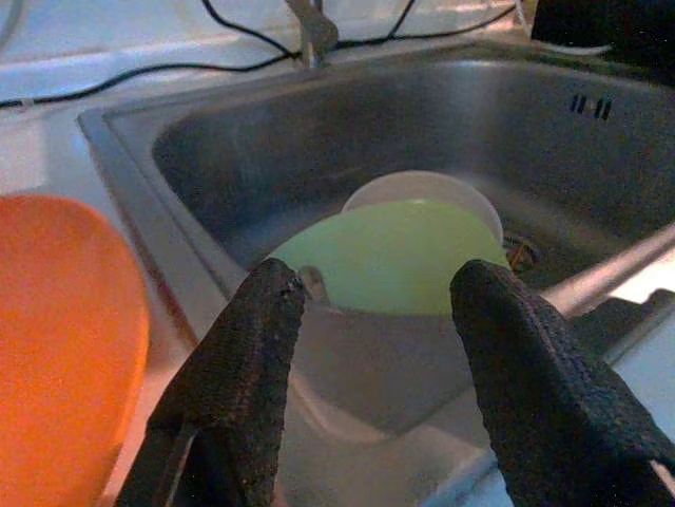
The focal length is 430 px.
Checking the spot at pixel 585,287 against the bowl at 422,189, the one with less depth is the spot at pixel 585,287.
Relative to the spot at pixel 267,484, the spot at pixel 467,283 is further back by 3 centimeters.
In terms of distance to the camera, between the spot at pixel 285,54 and the spot at pixel 581,401 the larger belongs to the spot at pixel 285,54.
Along the camera's viewing axis, the spot at pixel 349,38 is 58 centimeters out.
Straight-line distance, the bowl at 422,189 to the spot at pixel 467,283: 39 centimeters.
